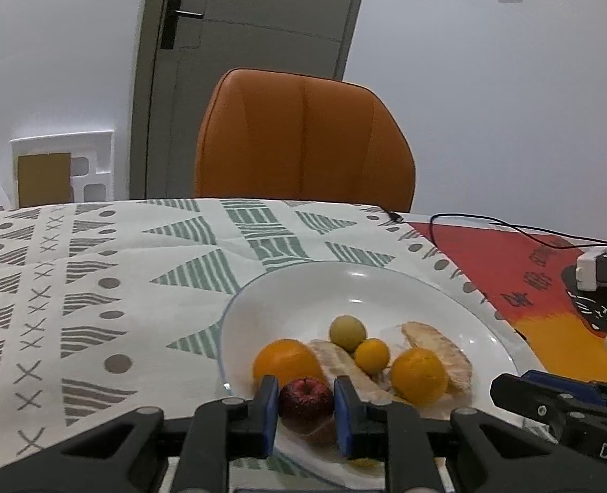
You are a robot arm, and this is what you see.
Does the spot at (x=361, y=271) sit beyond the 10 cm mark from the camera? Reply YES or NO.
YES
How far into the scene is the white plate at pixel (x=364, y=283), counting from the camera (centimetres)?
31.2 cm
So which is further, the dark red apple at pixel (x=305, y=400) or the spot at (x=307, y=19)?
The spot at (x=307, y=19)
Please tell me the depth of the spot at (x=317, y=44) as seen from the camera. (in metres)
1.550 m
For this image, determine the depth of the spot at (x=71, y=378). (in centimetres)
20.0 cm
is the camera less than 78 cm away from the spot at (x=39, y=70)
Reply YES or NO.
NO
